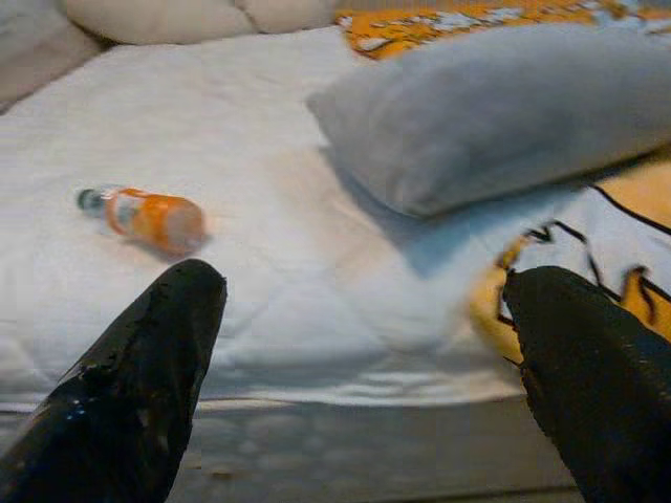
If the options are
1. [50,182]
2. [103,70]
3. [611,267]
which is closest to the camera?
[611,267]

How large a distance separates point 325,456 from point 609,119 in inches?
17.31

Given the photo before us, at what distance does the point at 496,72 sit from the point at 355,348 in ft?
0.900

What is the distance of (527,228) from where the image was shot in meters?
0.409

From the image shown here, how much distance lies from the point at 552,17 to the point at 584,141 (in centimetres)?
96.0

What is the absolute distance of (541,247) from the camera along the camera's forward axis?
389 millimetres

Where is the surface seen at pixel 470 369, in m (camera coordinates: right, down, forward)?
(0.123, 0.111, 0.389)

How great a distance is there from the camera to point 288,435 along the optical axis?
0.423m

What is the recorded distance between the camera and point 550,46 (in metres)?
0.403

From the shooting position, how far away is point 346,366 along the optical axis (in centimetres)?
38.4

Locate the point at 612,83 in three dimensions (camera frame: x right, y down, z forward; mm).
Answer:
(264, -155, 404)

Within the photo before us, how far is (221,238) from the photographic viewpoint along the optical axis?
452 millimetres

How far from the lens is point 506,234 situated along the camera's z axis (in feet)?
1.346

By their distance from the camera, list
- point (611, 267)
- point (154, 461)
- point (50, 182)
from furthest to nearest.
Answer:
point (50, 182)
point (611, 267)
point (154, 461)

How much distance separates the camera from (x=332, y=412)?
0.405 m

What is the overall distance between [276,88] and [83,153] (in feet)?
1.207

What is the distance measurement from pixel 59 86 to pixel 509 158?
38.54 inches

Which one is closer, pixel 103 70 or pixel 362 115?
pixel 362 115

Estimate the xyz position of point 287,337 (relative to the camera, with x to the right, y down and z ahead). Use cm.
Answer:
(-4.1, 8.0, 37.8)

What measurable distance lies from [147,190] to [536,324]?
54.3cm

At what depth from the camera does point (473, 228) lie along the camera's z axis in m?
0.425

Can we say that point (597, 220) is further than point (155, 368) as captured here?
Yes

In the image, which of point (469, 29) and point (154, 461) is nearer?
point (154, 461)
